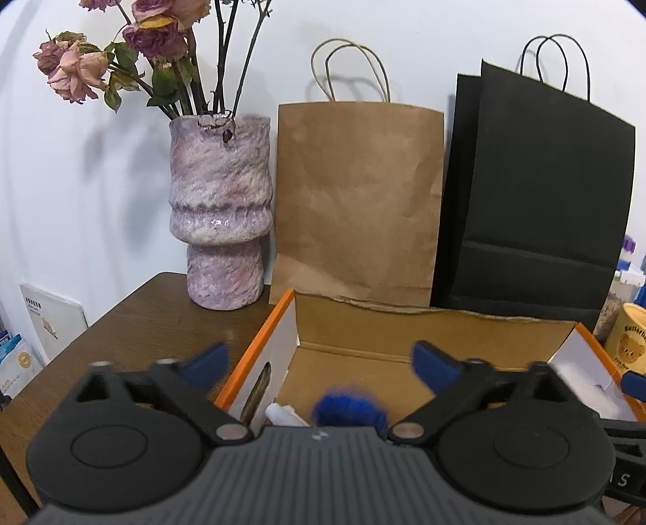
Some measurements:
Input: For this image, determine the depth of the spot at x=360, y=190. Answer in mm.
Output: 340 millimetres
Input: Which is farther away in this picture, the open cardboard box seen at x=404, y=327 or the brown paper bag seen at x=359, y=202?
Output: the brown paper bag
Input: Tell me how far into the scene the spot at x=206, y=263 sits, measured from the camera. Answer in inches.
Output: 13.9 inches
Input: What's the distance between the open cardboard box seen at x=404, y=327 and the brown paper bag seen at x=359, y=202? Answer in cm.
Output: 15.1 centimetres
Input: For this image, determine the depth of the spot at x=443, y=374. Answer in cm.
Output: 10.6 centimetres
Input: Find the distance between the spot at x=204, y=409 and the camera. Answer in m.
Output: 0.068 metres
